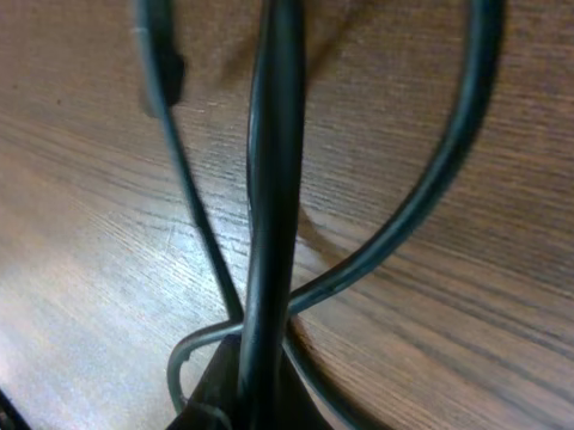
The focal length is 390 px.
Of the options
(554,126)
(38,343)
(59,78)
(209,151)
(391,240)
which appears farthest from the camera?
(38,343)

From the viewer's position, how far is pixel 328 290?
0.138 metres

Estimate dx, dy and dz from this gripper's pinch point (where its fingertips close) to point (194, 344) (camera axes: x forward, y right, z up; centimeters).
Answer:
(9.5, -3.8, -3.0)

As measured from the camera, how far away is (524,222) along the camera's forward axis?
0.333 feet

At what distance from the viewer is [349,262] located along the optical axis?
13.1 centimetres

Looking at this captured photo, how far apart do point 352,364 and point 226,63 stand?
118 millimetres

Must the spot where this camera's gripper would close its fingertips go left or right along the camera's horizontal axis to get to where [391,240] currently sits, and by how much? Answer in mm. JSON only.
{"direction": "right", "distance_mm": 39}

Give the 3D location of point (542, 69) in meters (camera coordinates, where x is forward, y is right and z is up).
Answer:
(0.092, 0.058, 0.033)

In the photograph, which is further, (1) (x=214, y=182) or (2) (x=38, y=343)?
(2) (x=38, y=343)

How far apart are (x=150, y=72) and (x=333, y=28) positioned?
86 mm

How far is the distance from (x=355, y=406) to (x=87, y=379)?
221 millimetres

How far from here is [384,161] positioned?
0.384 feet

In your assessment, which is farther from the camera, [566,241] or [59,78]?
[59,78]

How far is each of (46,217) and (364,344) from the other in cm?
22.6

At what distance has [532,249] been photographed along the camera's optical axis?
0.334 ft

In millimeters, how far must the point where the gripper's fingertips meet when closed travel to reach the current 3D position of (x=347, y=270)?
49

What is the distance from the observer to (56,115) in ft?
0.699

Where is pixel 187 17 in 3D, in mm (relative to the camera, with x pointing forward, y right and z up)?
(144, -38, 75)

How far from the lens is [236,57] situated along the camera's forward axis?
0.448 feet

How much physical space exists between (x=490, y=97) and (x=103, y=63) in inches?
6.50

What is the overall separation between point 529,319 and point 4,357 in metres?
0.476

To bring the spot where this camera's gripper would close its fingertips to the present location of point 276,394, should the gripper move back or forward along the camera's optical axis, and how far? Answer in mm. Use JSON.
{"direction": "back", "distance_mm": 30}

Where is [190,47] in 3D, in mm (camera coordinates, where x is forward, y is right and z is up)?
(147, -37, 65)

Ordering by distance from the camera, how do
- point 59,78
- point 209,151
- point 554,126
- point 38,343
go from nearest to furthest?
point 554,126
point 209,151
point 59,78
point 38,343

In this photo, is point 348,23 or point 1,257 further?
point 1,257

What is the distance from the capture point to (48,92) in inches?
8.36

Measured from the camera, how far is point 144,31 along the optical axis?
159 mm
